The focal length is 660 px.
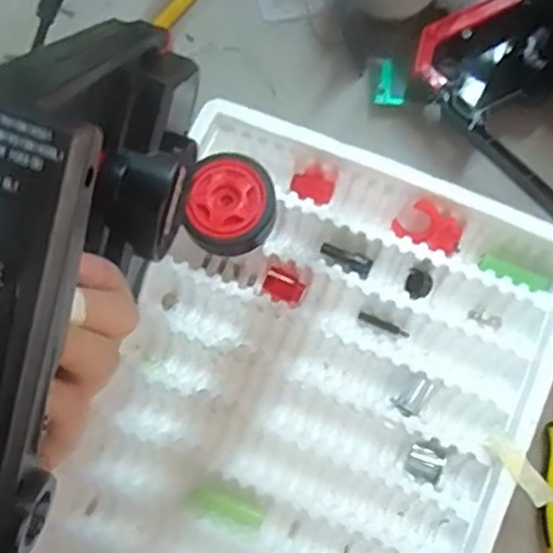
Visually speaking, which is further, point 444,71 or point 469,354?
point 444,71

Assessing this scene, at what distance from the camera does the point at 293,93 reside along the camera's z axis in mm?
468

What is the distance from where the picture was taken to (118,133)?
276 mm

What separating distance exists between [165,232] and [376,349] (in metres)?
0.14

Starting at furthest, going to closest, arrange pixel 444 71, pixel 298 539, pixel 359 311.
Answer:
pixel 444 71 > pixel 359 311 > pixel 298 539

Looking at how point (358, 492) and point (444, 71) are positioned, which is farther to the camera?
point (444, 71)

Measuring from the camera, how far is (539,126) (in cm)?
45.5

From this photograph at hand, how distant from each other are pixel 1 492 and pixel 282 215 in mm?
272

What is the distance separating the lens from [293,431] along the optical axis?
0.37 m

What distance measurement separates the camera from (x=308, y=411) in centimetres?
39.4

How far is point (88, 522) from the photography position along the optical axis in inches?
14.52

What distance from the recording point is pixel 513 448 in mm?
351

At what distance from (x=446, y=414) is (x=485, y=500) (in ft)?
0.20

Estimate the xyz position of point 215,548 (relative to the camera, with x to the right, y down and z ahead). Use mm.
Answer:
(-36, 159, 365)

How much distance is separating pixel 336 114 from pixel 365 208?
7.8 centimetres

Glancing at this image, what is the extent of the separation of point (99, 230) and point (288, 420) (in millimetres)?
166

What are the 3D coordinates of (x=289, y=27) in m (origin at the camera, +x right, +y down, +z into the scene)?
(0.009, -0.172, 0.489)

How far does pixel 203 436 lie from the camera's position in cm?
38.7

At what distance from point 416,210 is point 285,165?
0.286ft

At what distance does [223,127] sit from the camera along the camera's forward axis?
424 mm

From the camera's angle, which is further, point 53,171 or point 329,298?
point 329,298

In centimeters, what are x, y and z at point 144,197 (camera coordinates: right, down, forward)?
(-5.6, -3.2, 28.3)

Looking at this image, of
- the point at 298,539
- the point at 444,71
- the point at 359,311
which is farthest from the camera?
the point at 444,71
